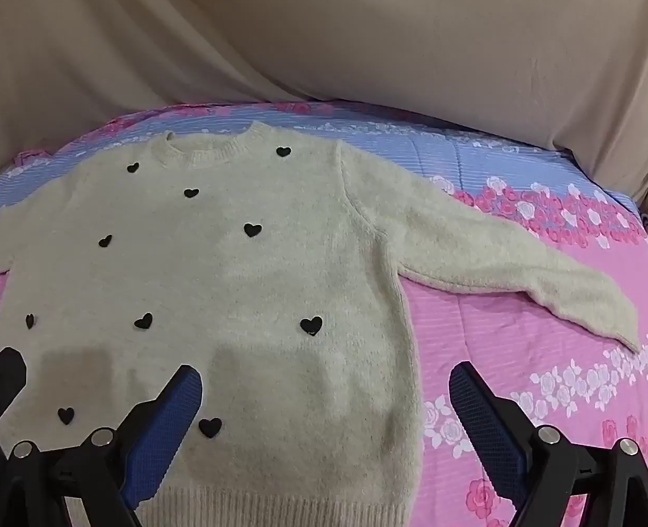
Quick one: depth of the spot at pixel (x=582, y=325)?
The spot at pixel (x=582, y=325) lies at roughly 26.1 centimeters from the camera.
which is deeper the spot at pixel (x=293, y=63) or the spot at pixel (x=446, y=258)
Looking at the spot at pixel (x=293, y=63) and the spot at pixel (x=446, y=258), the one further back is the spot at pixel (x=293, y=63).
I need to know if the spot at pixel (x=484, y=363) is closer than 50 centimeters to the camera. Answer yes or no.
yes
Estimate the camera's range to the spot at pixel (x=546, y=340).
From the look of it, the spot at pixel (x=546, y=340) is 25.5 centimeters from the camera.
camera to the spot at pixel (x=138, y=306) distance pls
The range from the camera to the spot at pixel (x=138, y=306) is 24.4 centimeters.
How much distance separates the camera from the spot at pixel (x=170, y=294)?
The distance between the lens and the spot at pixel (x=170, y=294) is 25.2 centimeters.
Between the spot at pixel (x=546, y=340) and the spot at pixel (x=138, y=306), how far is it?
Measured in 3D, the distance from the spot at pixel (x=138, y=306) to the spot at pixel (x=546, y=340) is 38.4 centimeters.
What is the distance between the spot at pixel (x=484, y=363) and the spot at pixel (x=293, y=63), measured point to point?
The distance of the spot at pixel (x=484, y=363) from the spot at pixel (x=293, y=63) is about 49.0 centimeters.
